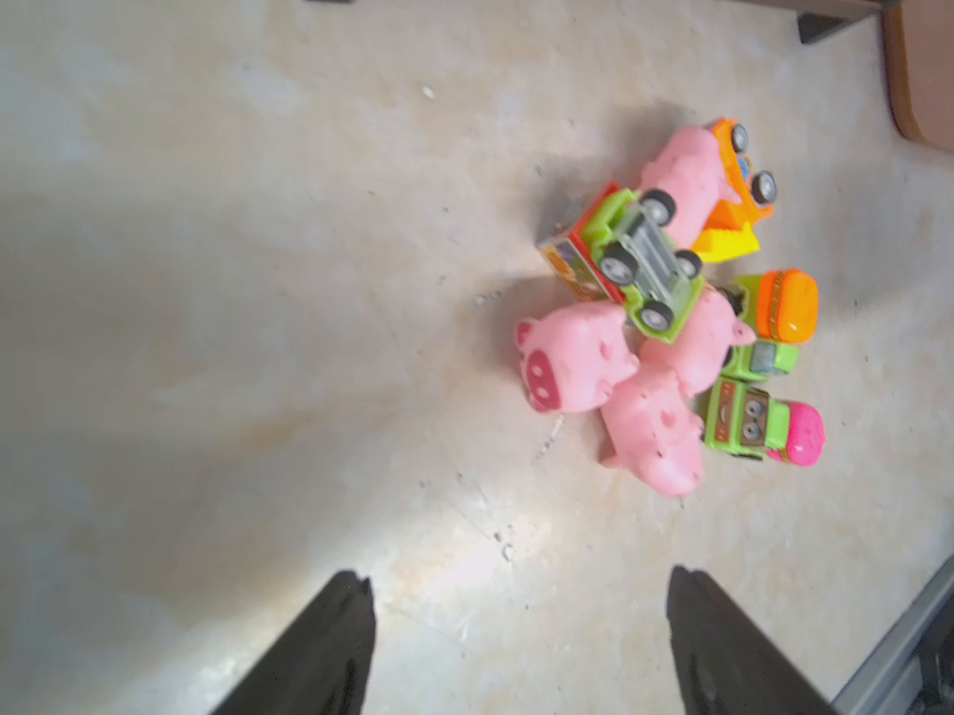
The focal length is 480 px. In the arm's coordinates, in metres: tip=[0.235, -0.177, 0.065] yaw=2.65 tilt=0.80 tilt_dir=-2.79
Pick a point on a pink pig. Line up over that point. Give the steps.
Pink pig: at (578, 358)
Going straight down, the gripper lands at: (400, 506)
Offset right in the picture ≈ 0.043 m
Offset up in the picture ≈ 0.040 m
Picture right, in the arm's axes = (cos(yaw), sin(yaw)) = (cos(2.65), sin(2.65)) = (-0.882, 0.472)
Picture up, in the arm's axes = (-sin(yaw), cos(yaw)) = (-0.472, -0.882)
Move = offset right * picture right + offset up * picture up = 0.043 * (-0.882, 0.472) + 0.040 * (-0.472, -0.882) = (-0.057, -0.015) m
New position = tip + move = (0.235, -0.177) + (-0.057, -0.015) = (0.178, -0.192) m
Length of the move = sqrt((-0.057)^2 + (-0.015)^2) = 0.059 m
Lined up before the move (within 0.02 m)? 0.059 >= 0.02, so no
